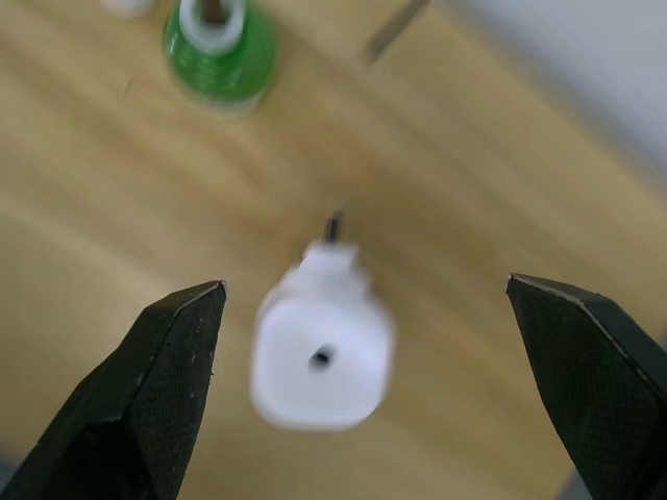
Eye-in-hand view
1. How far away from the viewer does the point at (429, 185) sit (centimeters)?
19.0 cm
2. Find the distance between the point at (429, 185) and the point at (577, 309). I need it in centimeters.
12.2 cm
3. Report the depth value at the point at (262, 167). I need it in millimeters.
181 mm
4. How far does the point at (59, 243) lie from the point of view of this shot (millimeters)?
172 mm
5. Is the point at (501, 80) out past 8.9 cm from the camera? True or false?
True
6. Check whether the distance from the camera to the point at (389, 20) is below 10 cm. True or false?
False
